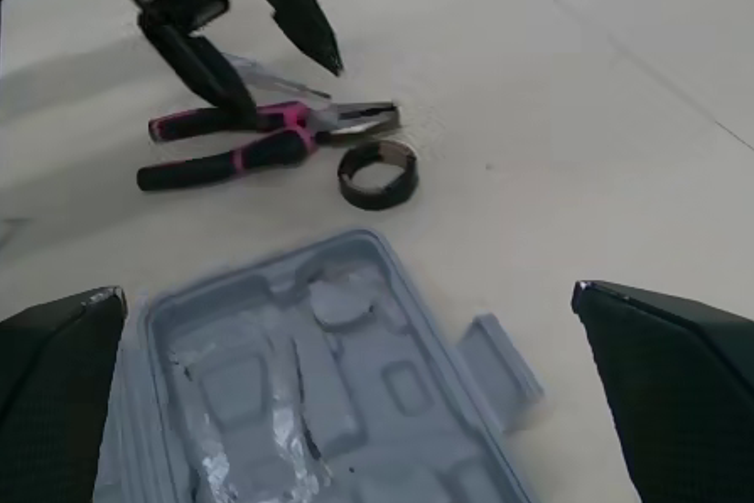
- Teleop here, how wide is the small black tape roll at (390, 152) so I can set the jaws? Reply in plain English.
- My estimate is 1.6 in.
